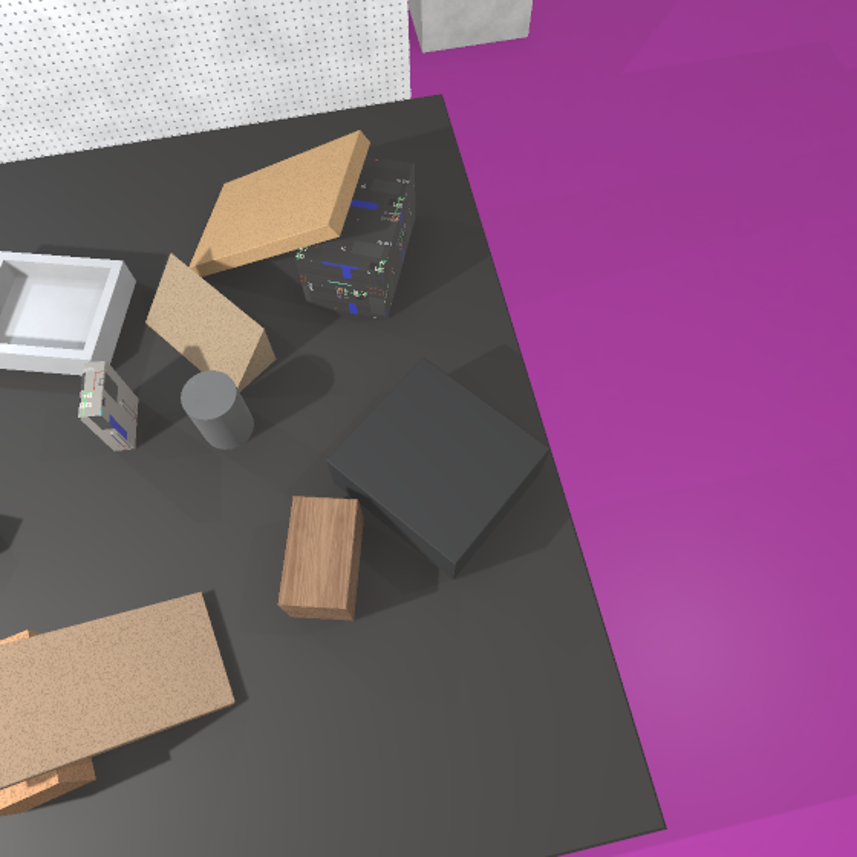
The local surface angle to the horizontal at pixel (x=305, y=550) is 0 deg.
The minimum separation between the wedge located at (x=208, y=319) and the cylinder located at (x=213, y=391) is 0.2 inches.
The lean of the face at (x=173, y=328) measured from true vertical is 46 deg.
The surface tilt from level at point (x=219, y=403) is 1 deg.
